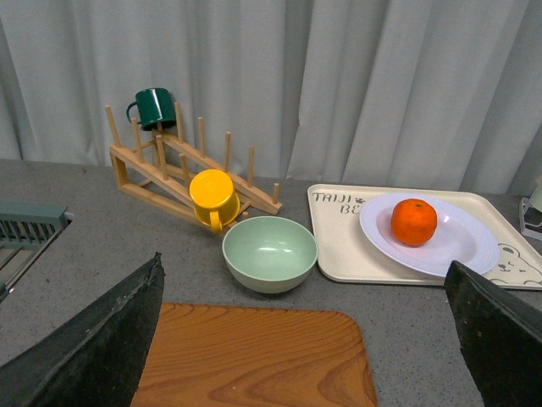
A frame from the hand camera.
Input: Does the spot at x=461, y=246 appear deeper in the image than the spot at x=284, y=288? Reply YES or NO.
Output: YES
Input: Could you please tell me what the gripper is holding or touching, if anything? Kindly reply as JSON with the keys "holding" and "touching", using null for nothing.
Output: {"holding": null, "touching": null}
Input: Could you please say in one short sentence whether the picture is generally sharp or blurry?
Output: The picture is generally sharp and clear.
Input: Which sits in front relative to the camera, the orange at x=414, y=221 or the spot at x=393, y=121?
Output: orange at x=414, y=221
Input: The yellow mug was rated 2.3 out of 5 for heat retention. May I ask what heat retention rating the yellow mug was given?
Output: 2.3 out of 5
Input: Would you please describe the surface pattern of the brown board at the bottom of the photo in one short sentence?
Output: It has a streaky wood grain pattern.
